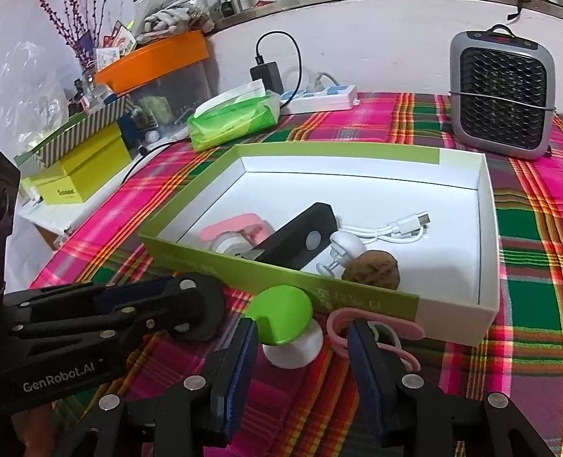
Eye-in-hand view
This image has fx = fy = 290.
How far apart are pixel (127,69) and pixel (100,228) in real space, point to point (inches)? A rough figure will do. 15 inches
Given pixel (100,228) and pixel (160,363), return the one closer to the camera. pixel (160,363)
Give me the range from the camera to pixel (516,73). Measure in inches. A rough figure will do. 7 inches
